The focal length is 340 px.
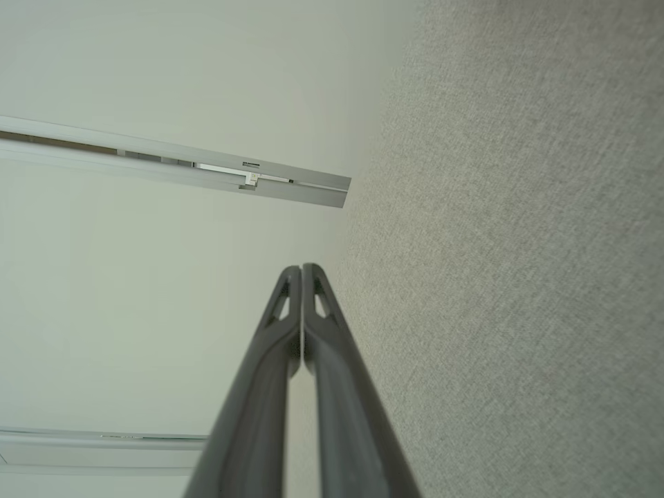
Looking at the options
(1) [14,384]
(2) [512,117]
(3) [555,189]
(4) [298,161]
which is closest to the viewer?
(3) [555,189]

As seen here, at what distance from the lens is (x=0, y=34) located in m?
0.497

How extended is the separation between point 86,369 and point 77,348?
0.092 metres

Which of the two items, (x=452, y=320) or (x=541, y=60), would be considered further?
(x=452, y=320)

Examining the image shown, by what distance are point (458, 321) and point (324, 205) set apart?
61.1 centimetres

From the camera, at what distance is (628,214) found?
0.451 ft

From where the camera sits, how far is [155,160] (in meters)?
0.668

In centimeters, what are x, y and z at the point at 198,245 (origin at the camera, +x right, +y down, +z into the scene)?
(-31.8, -0.7, 78.9)

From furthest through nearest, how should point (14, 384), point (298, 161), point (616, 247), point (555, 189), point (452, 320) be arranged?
point (14, 384)
point (298, 161)
point (452, 320)
point (555, 189)
point (616, 247)

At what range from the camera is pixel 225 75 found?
61.7cm

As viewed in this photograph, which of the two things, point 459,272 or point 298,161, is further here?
point 298,161

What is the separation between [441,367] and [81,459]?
57.28 inches

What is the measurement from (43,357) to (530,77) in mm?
1213

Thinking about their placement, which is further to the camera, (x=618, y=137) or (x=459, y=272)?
(x=459, y=272)

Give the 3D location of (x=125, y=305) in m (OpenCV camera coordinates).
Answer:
(-0.539, 0.149, 0.835)

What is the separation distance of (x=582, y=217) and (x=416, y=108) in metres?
0.180

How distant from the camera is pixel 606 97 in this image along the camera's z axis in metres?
0.149

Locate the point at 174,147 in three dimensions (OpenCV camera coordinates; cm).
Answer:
(-32.1, -20.8, 66.3)

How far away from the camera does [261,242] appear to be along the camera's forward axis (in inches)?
32.09

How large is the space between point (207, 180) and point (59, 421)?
101.6cm

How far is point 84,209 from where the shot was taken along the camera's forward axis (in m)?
0.686

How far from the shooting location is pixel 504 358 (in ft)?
0.585

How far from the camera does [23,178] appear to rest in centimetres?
62.3
